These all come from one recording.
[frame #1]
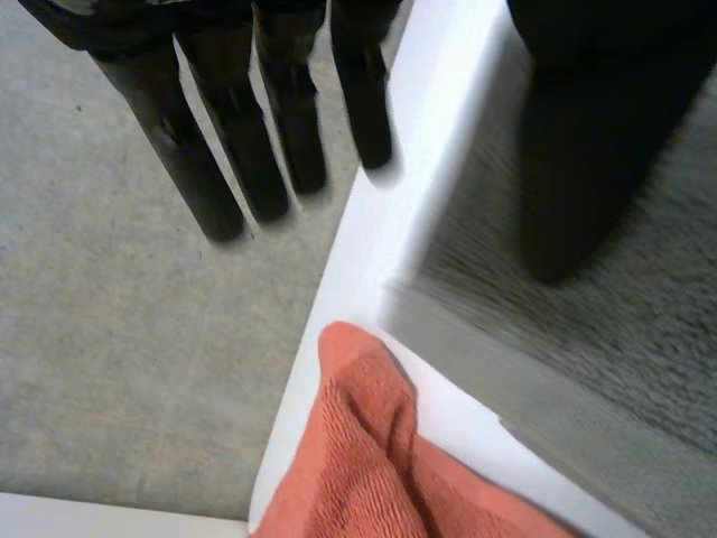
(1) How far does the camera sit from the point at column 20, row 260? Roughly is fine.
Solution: 48 cm
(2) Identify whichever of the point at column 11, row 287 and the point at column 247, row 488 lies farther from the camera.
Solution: the point at column 247, row 488
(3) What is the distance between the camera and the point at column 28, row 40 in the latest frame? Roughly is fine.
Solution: 46 cm
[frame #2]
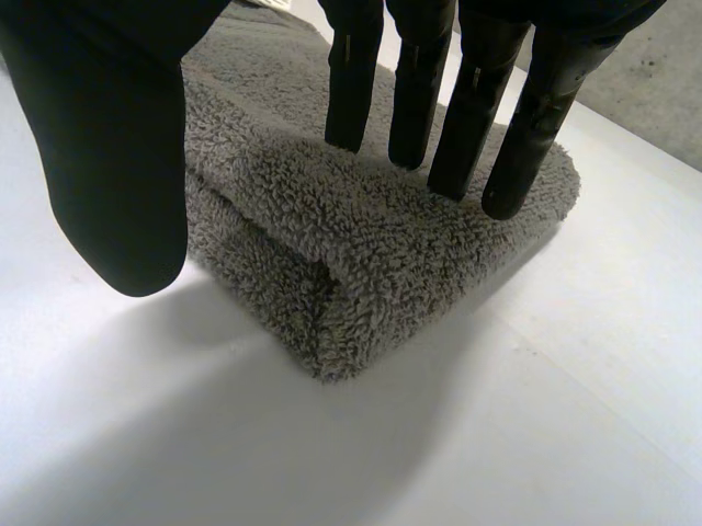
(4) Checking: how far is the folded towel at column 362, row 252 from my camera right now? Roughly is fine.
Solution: 12 cm
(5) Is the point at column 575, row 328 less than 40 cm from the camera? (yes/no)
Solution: yes
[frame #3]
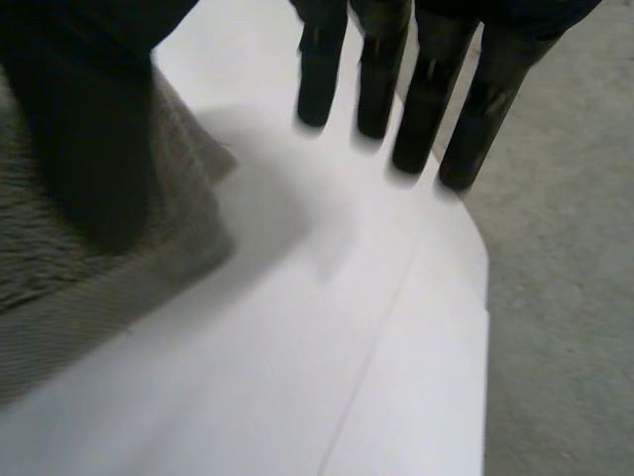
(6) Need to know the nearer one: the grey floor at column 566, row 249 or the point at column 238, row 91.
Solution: the point at column 238, row 91
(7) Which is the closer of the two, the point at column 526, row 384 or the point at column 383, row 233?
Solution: the point at column 383, row 233
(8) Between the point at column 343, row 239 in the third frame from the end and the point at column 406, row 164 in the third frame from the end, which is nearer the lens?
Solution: the point at column 406, row 164 in the third frame from the end
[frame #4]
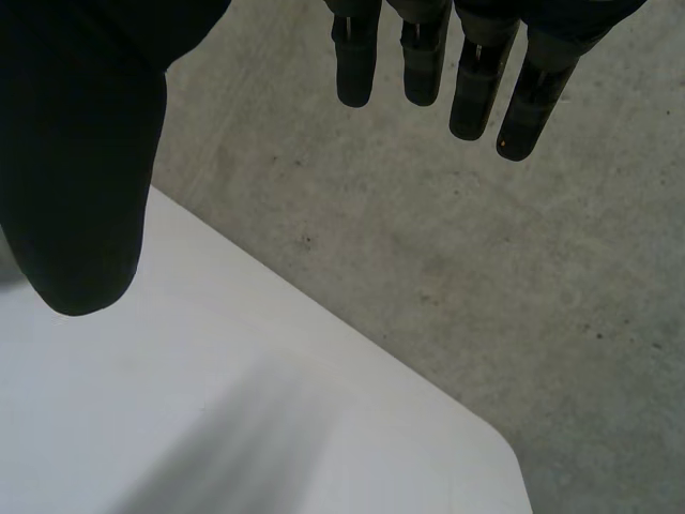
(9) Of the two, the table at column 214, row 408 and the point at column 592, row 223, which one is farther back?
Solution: the point at column 592, row 223
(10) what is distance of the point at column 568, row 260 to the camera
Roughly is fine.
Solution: 59 cm
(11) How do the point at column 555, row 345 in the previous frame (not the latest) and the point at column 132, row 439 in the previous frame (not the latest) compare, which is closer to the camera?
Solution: the point at column 132, row 439 in the previous frame (not the latest)
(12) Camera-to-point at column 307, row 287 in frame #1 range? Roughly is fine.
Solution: 57 cm
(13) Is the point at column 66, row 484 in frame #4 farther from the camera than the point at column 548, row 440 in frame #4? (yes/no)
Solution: no
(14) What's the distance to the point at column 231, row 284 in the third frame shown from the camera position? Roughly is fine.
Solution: 16 cm
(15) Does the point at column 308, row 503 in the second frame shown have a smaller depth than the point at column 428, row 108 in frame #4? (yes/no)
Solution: yes
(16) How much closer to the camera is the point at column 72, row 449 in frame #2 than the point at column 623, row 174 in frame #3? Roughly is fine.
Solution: 37 cm
